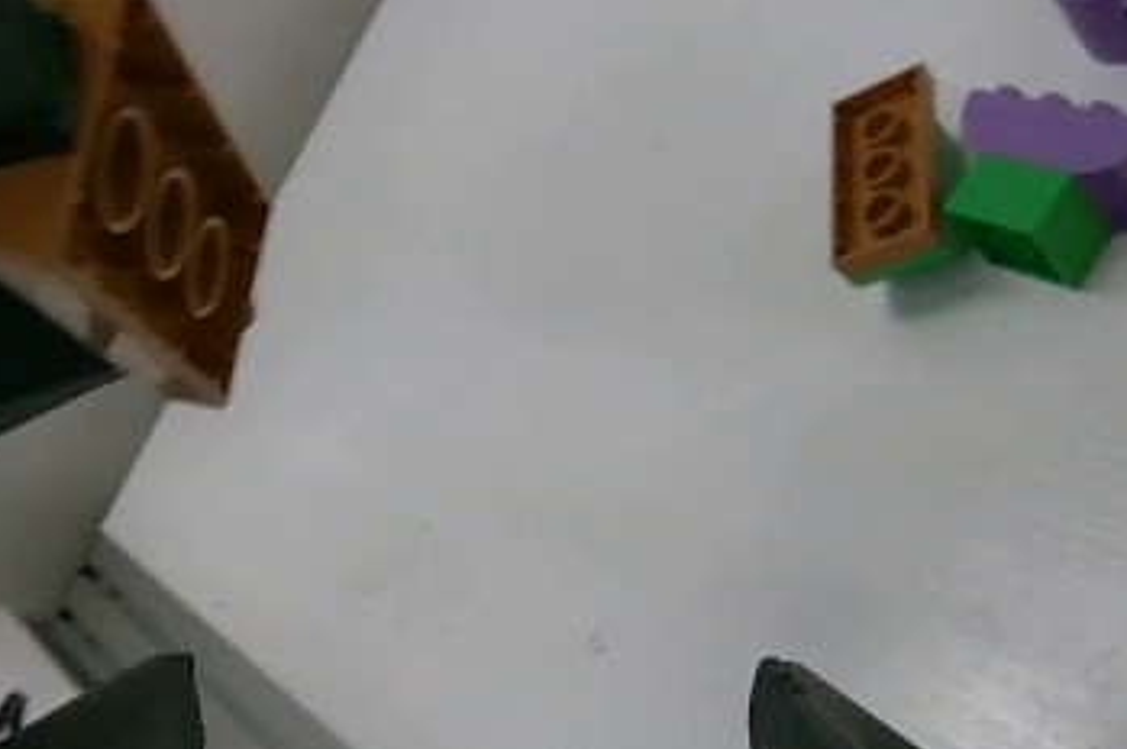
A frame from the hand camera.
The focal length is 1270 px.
Query: If a depth cutoff kept only the closer of the orange-brown brick at <150, 217> and the small green brick at <1025, 214>, would the orange-brown brick at <150, 217> be cut out?
a) no
b) yes
Result: a) no
Query: Should someone behind the camera, looking the same way, grab the small green brick at <1025, 214> with their left or right hand to avoid reaching across their body?
a) right
b) left
Result: a) right
Query: If the orange-brown brick at <150, 217> slides left in the image, does the sideways gap between it and the small green brick at <1025, 214> get smaller?
a) no
b) yes
Result: a) no
